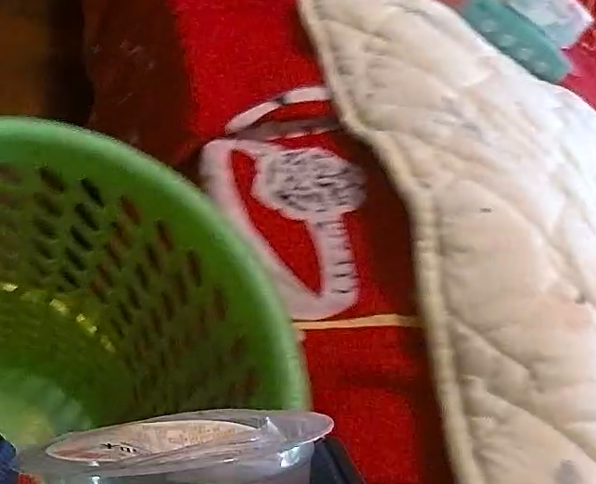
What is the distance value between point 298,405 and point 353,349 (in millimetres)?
43

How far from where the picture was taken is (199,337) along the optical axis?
0.997ft

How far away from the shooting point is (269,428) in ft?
0.36

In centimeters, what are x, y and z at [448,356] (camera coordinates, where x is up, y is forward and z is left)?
(-5.0, 25.5, -7.1)

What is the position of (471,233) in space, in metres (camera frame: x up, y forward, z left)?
(0.006, 0.273, -0.086)

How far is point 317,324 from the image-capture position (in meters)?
0.28

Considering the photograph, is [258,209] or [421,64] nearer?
[258,209]

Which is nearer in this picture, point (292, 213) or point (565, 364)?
point (565, 364)

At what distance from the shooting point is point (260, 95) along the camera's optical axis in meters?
0.37

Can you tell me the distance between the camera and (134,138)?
481 mm

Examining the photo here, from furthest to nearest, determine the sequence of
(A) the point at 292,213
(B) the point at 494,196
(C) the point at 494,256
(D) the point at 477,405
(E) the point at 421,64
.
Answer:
(E) the point at 421,64 > (A) the point at 292,213 > (B) the point at 494,196 > (C) the point at 494,256 > (D) the point at 477,405

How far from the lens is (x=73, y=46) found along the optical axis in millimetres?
990

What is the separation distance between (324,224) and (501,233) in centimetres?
9.8

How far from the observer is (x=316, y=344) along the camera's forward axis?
0.27 m

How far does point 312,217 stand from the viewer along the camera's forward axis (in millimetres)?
321

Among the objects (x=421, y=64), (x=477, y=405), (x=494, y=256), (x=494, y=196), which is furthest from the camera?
(x=421, y=64)

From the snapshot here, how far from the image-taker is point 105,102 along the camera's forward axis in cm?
60.4

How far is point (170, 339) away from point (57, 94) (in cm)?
74.0

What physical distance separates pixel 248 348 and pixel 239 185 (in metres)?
0.10

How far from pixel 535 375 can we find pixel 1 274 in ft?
1.03

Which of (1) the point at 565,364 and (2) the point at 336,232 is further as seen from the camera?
(2) the point at 336,232

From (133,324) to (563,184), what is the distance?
0.30 meters

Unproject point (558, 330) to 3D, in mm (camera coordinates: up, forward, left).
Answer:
(-38, 250, -126)
